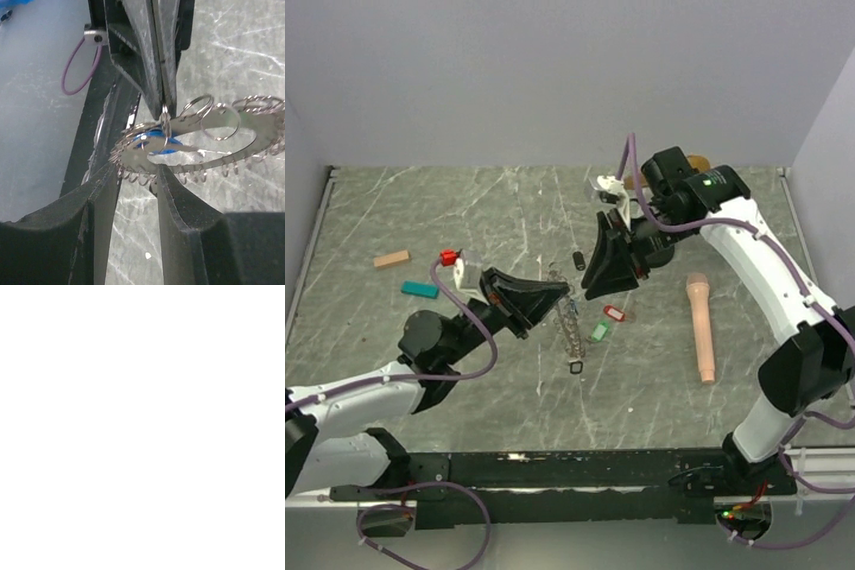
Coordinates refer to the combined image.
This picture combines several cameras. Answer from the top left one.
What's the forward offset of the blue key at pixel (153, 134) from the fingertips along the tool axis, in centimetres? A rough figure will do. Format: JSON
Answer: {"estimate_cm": 2}
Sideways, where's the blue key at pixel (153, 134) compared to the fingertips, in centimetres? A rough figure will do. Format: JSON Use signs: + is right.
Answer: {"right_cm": 1}
